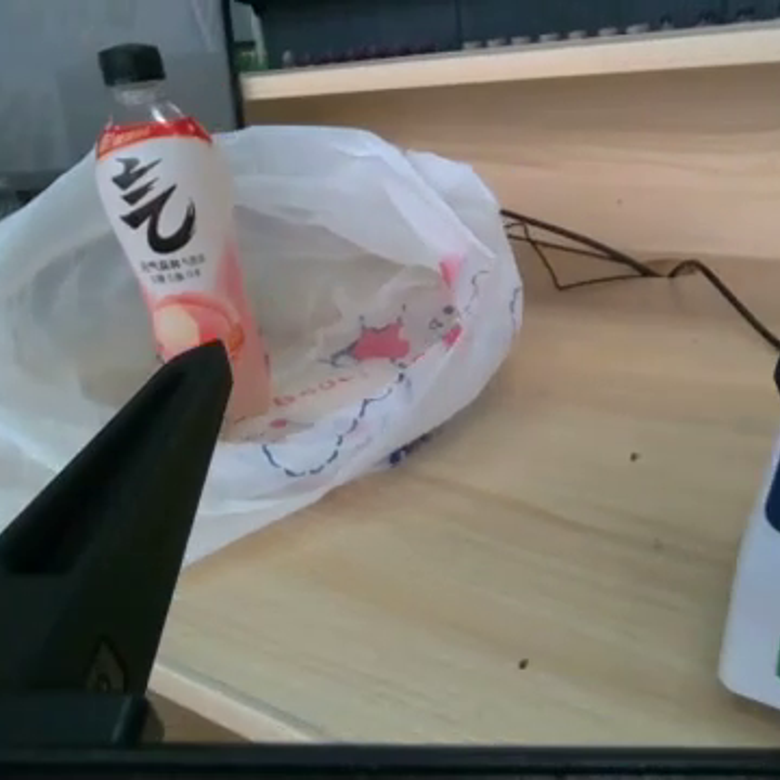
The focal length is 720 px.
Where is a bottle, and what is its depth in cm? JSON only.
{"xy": [163, 172], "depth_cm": 36.2}
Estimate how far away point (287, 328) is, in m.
0.54
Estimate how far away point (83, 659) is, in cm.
7.3
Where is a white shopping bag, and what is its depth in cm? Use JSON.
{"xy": [380, 269], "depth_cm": 51.5}
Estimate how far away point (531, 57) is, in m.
0.50
